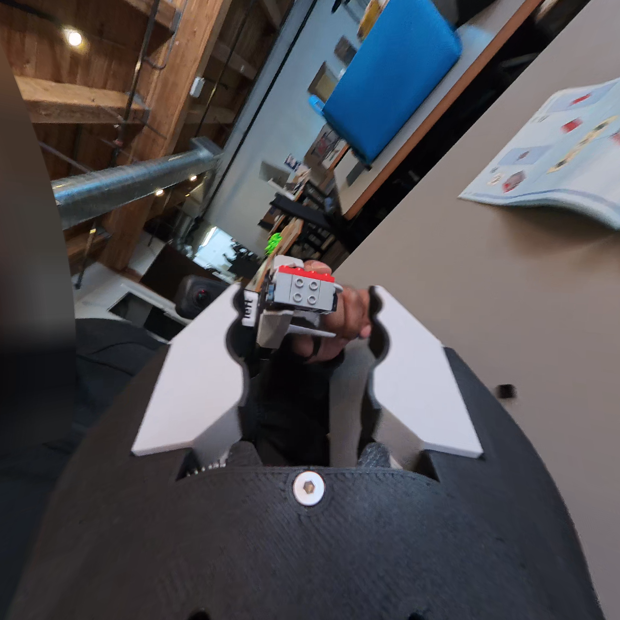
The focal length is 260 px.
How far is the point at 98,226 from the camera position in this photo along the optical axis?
437.3cm

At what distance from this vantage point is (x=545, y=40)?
825 mm

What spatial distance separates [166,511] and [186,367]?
0.041 metres

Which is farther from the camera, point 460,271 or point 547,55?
point 547,55

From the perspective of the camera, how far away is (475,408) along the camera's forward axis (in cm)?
7.2

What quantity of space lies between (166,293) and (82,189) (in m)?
1.519

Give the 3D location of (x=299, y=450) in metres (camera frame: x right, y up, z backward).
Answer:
(-0.013, -0.164, -0.305)

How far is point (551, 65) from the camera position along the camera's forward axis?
1.051ft

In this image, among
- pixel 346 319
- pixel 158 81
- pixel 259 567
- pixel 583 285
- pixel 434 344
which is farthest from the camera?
pixel 158 81

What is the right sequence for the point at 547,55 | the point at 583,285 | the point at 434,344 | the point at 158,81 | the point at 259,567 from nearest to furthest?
the point at 259,567 < the point at 434,344 < the point at 583,285 < the point at 547,55 < the point at 158,81

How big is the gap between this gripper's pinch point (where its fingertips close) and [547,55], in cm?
47.7

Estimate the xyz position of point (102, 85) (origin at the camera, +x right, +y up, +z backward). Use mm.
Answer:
(-2607, 2822, -3273)

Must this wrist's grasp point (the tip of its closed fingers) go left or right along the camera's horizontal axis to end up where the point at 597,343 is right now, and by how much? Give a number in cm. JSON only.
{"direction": "right", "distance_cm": 16.2}

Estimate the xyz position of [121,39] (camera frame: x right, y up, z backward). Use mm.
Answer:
(-2259, 3244, -3124)

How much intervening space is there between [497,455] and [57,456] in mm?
288

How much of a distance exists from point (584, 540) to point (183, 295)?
30.3 cm

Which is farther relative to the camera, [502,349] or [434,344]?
[502,349]

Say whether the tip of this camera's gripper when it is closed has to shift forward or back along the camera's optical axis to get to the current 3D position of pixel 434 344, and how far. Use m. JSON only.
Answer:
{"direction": "back", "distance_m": 0.060}

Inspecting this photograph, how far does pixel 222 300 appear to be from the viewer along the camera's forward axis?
11.4 cm

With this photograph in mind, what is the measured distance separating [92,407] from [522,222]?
43.1cm

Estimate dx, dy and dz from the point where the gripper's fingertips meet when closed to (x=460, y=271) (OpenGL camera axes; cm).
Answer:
(15.1, 2.4, -10.5)

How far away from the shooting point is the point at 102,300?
425.0 cm

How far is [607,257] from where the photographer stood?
16.3 centimetres

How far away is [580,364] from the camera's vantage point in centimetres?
14.6

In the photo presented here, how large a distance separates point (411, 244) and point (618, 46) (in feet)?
0.818

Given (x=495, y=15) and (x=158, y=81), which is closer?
(x=495, y=15)

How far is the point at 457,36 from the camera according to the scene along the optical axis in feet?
2.596
